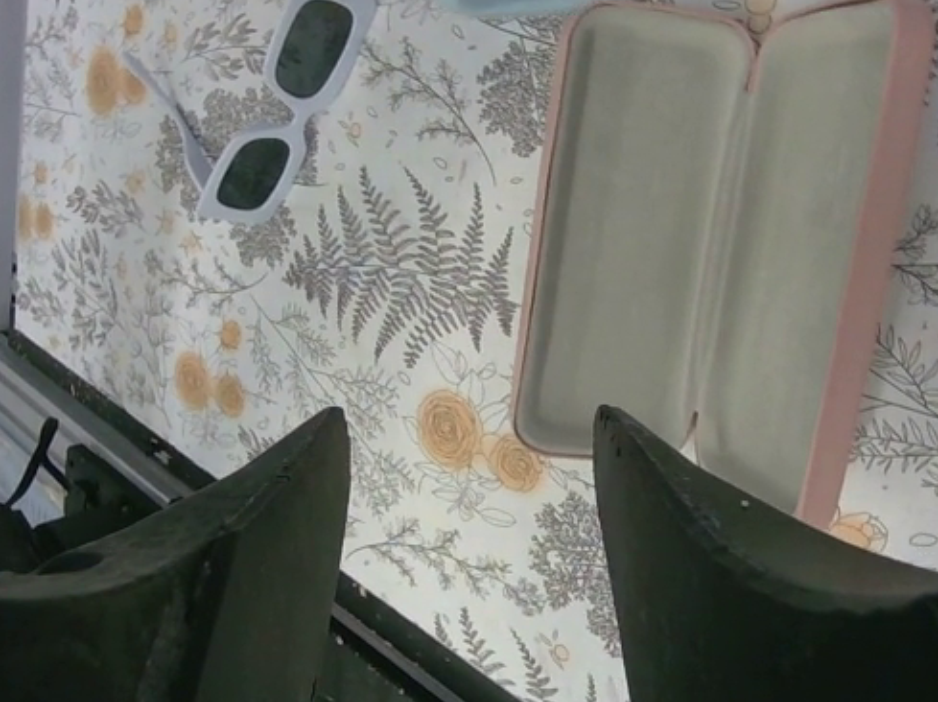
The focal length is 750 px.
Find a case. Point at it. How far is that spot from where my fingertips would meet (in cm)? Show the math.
Where the fingertips would meet: at (466, 428), depth: about 14.9 cm
Case: at (722, 202), depth: about 28.0 cm
Ahead = object depth - fingertip depth = 28.0 - 14.9 = 13.1 cm
Right of the fingertips: about 9.4 cm
Down from the fingertips: about -6.7 cm
Total distance = sqrt(ahead^2 + right^2 + down^2) = sqrt(13.1^2 + 9.4^2 + (-6.7)^2) = 17.5 cm
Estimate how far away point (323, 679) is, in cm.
45.2
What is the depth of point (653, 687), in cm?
10.2
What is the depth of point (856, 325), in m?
0.226
